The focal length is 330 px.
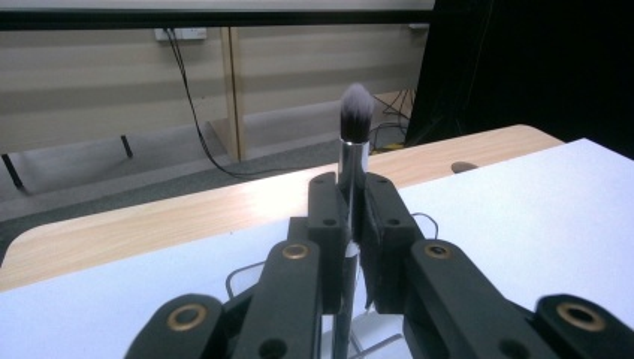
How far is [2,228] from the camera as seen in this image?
1.206 metres

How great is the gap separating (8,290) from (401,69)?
1811mm

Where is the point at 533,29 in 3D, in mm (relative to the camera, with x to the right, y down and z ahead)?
(738, -516, 1102)

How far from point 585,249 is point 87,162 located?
185.0 centimetres

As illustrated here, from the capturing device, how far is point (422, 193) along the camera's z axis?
392 millimetres

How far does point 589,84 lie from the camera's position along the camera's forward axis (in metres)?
0.974

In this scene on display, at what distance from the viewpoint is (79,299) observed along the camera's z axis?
247mm

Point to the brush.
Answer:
[355,141]

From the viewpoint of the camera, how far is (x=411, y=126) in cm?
149.9

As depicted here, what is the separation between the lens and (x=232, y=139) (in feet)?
4.984

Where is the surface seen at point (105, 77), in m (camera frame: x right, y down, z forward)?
(-0.730, -0.353, 1.107)

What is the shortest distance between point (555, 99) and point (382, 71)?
844mm

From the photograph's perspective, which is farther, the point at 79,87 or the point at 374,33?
the point at 374,33

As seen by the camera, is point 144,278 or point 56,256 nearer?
point 144,278

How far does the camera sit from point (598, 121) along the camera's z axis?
972mm

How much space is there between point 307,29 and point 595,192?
124.5 centimetres

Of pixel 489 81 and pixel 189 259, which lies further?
pixel 489 81

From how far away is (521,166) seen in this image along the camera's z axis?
0.461 m
